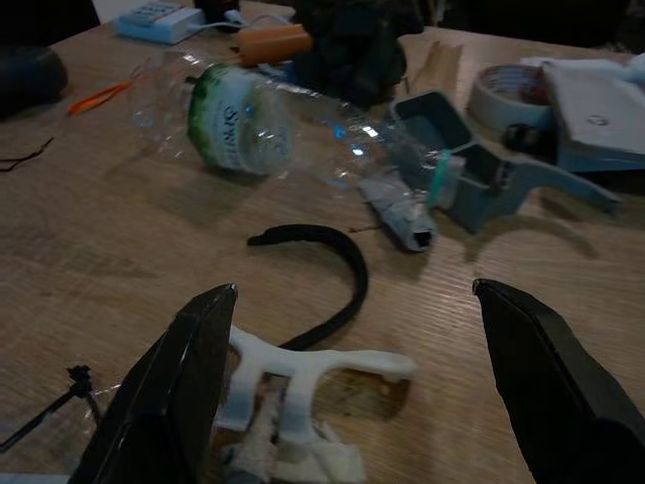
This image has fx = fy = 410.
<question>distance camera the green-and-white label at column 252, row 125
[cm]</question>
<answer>I'd estimate 27.9 centimeters.</answer>
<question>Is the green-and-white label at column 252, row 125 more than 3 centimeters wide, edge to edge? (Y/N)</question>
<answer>Y.</answer>
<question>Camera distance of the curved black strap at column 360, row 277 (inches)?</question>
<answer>Maybe 9.5 inches.</answer>
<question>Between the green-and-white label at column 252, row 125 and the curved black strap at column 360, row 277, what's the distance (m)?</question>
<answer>Roughly 0.128 meters.</answer>
